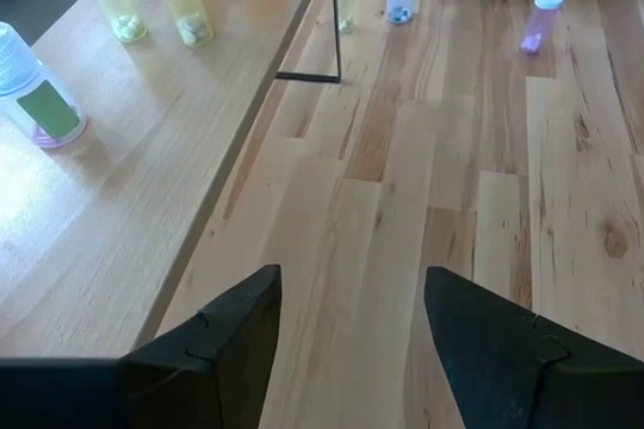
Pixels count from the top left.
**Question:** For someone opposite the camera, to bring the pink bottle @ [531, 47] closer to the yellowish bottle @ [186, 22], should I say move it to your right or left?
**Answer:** right

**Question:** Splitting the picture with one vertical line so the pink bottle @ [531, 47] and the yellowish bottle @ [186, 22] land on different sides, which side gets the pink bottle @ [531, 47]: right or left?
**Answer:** right

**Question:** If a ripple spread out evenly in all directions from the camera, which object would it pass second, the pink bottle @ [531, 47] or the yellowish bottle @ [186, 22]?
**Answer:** the pink bottle

